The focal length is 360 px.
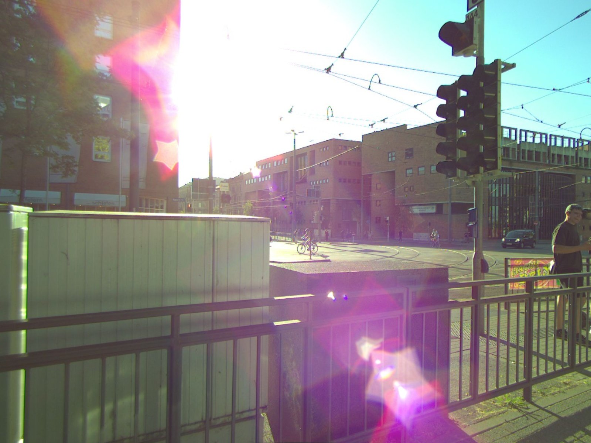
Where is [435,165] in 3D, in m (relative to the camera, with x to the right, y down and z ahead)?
(2.10, -0.80, 5.43)

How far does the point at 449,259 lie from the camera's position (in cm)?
1828

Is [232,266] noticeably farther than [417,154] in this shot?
No

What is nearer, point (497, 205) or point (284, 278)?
point (284, 278)

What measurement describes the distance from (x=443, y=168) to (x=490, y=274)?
8.85m

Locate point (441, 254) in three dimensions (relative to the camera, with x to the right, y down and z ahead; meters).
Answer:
(8.57, 1.88, 21.29)

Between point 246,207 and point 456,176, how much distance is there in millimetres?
57877

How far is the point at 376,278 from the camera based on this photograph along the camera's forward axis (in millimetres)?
11237

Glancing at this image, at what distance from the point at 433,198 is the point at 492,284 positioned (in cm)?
5762

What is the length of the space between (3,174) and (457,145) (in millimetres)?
27028

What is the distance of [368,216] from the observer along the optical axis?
2718 inches

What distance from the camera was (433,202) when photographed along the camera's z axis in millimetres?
64402

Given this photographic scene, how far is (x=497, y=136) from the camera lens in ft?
15.0

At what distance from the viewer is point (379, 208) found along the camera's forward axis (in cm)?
7363

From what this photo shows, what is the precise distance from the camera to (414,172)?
221 ft

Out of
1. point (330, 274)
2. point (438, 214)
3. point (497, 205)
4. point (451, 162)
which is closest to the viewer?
point (451, 162)

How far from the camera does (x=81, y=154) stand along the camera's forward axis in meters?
24.8

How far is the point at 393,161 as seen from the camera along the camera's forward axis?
7094 cm

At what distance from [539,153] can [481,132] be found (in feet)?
269

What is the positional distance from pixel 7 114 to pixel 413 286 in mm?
13007

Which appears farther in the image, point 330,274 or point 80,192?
point 80,192

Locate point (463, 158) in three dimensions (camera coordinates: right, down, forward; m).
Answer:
(2.27, -0.82, 4.90)

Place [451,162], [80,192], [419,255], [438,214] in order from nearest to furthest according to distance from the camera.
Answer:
[451,162] → [419,255] → [80,192] → [438,214]
